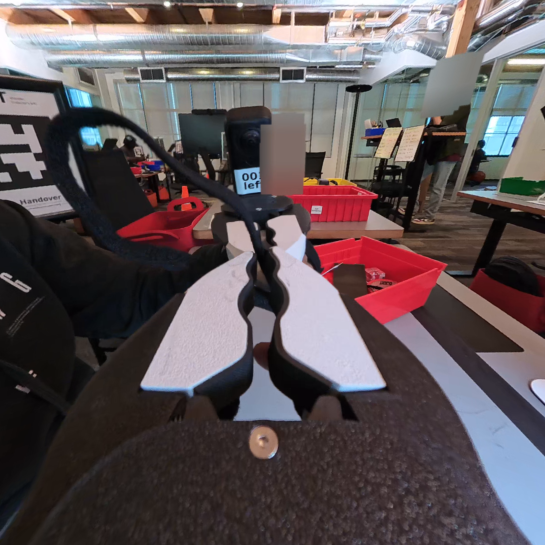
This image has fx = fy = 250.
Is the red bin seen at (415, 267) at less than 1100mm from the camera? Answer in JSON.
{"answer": true}
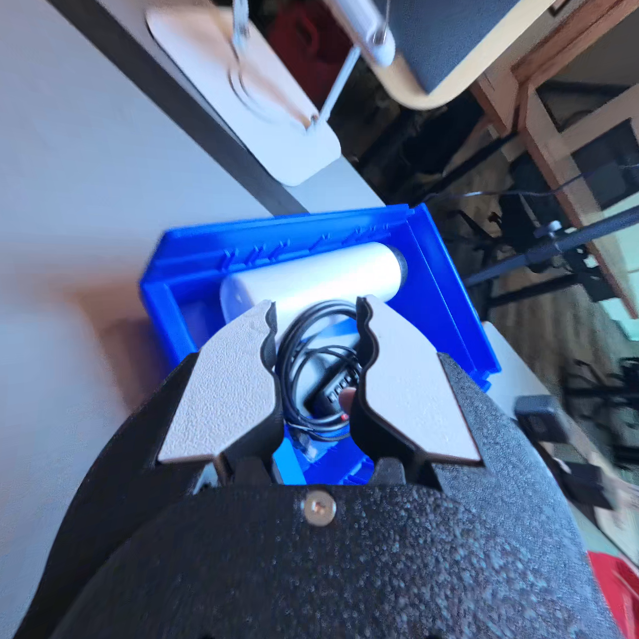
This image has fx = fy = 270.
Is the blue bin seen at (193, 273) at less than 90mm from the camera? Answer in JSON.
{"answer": false}
